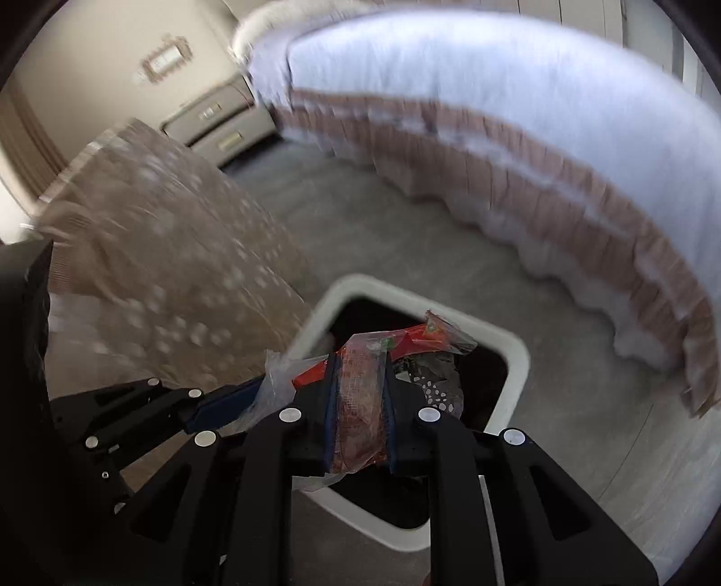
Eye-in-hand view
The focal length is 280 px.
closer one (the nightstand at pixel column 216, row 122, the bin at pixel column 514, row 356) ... the bin
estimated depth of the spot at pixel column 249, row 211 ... 47.0 cm
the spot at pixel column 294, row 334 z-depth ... 35.9 cm
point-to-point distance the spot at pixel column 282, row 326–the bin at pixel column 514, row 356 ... 26.7 cm
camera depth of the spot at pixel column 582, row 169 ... 25.9 cm
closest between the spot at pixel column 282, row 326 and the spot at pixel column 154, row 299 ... the spot at pixel column 154, row 299
